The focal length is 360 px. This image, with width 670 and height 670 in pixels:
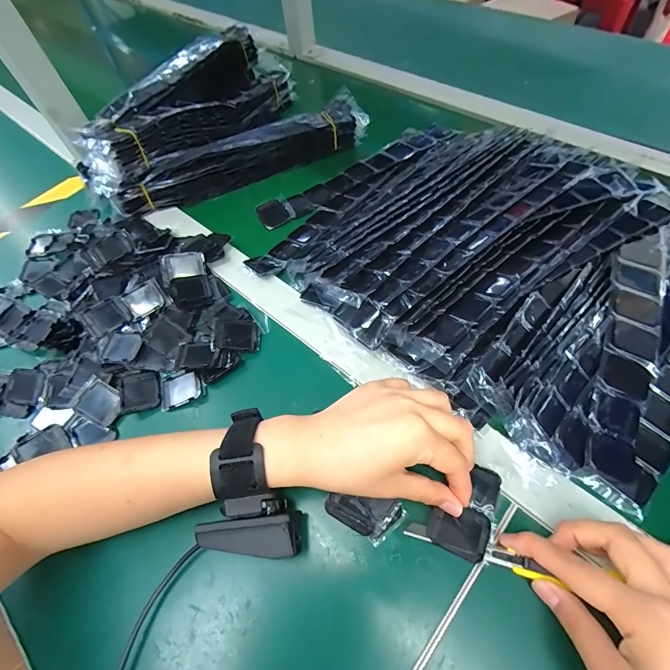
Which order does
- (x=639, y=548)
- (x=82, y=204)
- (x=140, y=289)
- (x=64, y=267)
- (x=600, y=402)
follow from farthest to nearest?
(x=82, y=204)
(x=64, y=267)
(x=140, y=289)
(x=600, y=402)
(x=639, y=548)

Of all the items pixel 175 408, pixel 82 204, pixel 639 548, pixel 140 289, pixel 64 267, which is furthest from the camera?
pixel 82 204

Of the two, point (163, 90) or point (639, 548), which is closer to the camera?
point (639, 548)

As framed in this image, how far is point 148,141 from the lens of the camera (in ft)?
1.399

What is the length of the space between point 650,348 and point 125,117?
609mm

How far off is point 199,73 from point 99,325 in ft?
1.295

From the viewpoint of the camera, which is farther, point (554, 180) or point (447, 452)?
point (554, 180)

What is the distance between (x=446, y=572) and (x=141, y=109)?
58.6 centimetres

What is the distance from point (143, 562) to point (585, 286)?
445 millimetres

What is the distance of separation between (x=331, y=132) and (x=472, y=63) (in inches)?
14.38

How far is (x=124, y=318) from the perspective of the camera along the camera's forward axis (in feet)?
1.186

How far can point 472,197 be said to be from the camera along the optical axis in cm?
38.2

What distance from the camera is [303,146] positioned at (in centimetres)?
49.0

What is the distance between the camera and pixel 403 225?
1.203 ft

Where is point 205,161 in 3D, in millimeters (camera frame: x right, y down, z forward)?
(-162, -217, 449)

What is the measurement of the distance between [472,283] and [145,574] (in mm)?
361

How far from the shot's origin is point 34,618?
25.1 cm

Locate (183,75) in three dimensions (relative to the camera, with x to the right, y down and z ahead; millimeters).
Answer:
(-206, -352, 488)

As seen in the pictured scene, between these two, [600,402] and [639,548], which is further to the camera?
[600,402]

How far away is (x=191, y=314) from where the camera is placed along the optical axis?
0.375m

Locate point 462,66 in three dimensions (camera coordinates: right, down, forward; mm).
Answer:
(235, -495, 662)

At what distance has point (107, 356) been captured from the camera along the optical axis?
34.5 centimetres

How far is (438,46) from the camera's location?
0.682 m
